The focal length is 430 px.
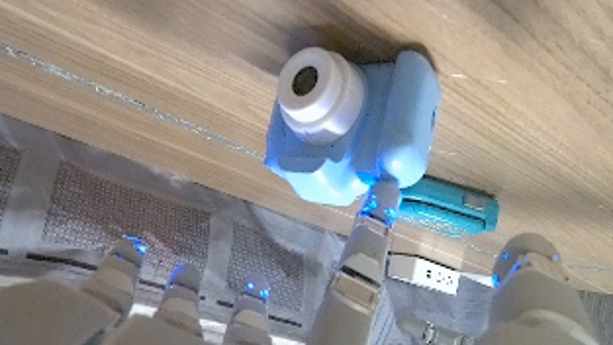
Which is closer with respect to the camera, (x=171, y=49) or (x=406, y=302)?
(x=171, y=49)

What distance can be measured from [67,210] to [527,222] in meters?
0.500

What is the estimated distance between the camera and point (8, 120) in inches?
20.65

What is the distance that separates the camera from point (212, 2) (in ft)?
0.647

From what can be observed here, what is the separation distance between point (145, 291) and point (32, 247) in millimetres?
136

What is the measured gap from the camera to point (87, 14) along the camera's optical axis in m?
0.236

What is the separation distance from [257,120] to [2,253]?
36.1cm

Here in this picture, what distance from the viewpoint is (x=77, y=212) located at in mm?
518

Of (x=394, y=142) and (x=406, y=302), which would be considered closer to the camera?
(x=394, y=142)

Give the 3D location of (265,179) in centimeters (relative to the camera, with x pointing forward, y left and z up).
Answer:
(50.8, 4.8, -1.0)

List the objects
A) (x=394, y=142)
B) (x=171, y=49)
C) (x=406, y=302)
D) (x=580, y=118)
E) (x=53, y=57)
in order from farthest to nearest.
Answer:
1. (x=406, y=302)
2. (x=53, y=57)
3. (x=171, y=49)
4. (x=580, y=118)
5. (x=394, y=142)

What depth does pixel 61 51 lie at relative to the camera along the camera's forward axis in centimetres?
29.1

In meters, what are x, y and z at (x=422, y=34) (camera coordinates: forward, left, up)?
(0.182, -0.045, 0.049)

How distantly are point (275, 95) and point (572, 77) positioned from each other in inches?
6.06

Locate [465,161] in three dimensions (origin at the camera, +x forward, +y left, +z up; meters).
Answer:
(0.299, -0.106, 0.005)

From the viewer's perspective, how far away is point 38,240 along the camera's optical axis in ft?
1.607

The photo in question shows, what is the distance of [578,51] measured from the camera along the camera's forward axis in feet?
0.553

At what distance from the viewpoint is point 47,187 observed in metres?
0.512

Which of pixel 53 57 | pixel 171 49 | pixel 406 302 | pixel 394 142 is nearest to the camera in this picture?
pixel 394 142

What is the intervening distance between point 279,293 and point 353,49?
1.806 feet

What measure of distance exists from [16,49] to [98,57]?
0.072 m

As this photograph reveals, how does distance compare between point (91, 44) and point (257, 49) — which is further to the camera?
point (91, 44)

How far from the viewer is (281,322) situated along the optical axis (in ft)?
2.260
